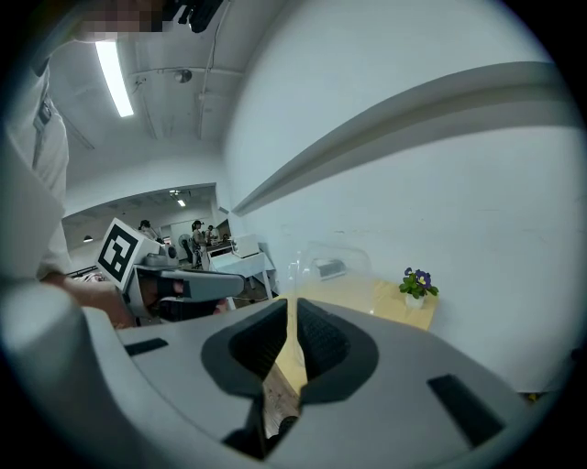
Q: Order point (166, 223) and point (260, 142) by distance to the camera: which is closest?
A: Point (260, 142)
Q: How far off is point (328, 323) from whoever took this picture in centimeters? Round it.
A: 7 cm
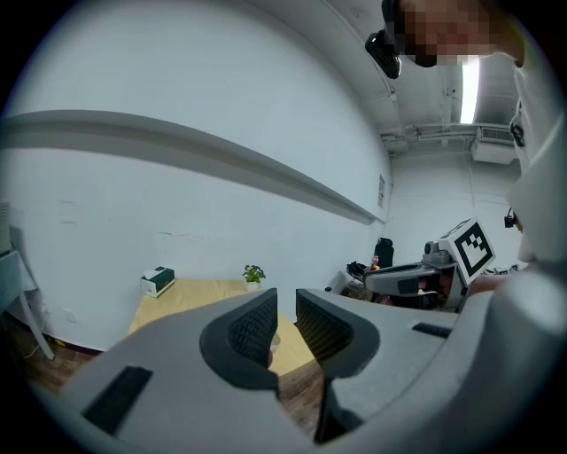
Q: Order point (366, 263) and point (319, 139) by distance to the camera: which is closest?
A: Point (319, 139)
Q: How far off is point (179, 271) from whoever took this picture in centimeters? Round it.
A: 60 cm
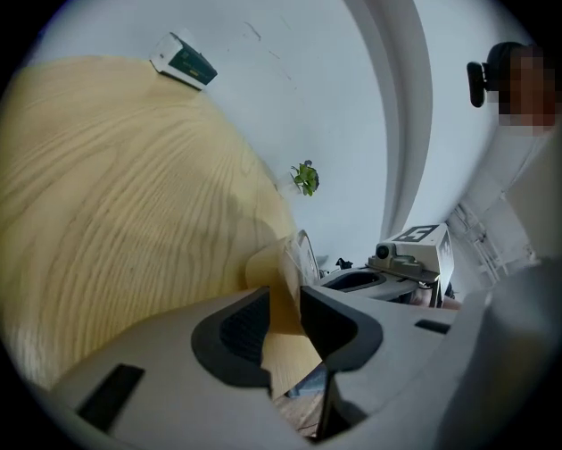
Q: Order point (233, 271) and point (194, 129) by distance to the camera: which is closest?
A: Point (233, 271)
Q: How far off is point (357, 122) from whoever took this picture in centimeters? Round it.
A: 45 cm
